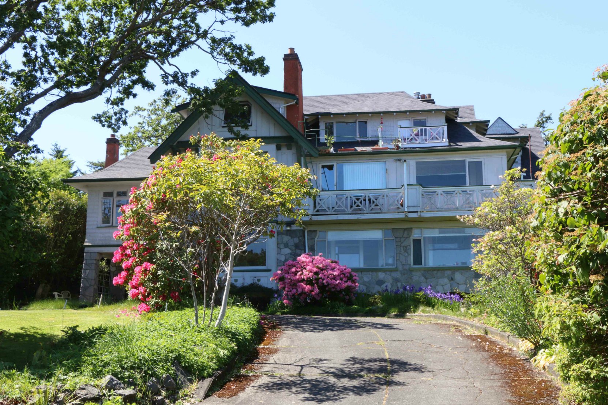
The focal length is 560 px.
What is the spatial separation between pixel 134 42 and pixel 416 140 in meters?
11.5

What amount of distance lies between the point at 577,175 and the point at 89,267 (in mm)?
21872

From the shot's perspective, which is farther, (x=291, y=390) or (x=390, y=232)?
(x=390, y=232)

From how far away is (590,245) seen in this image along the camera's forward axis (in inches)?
219

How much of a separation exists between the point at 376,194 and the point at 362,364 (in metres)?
12.2

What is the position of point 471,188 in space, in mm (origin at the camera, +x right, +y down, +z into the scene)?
(6150, -531, 20641)

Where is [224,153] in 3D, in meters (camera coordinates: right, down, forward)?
(-1.54, -0.95, 10.88)

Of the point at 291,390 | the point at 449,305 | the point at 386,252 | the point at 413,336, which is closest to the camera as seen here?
the point at 291,390

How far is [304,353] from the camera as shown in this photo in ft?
34.8

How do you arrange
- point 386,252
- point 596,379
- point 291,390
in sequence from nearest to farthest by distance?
1. point 596,379
2. point 291,390
3. point 386,252

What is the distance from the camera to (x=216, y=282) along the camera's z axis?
10.9 metres

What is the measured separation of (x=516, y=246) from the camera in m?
11.0

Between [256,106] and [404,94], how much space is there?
321 inches

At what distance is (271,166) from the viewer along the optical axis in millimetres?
10750

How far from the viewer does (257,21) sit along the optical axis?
19094 millimetres

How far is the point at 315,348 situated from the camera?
11016 mm

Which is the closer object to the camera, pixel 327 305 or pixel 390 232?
pixel 327 305

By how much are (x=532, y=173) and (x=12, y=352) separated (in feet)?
72.5

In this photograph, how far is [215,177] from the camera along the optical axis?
9.91 metres

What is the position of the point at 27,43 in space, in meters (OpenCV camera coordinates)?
(-8.51, -4.90, 17.31)

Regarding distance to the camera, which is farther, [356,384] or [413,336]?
[413,336]

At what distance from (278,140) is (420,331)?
1083 centimetres

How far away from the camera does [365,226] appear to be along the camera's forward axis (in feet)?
71.6
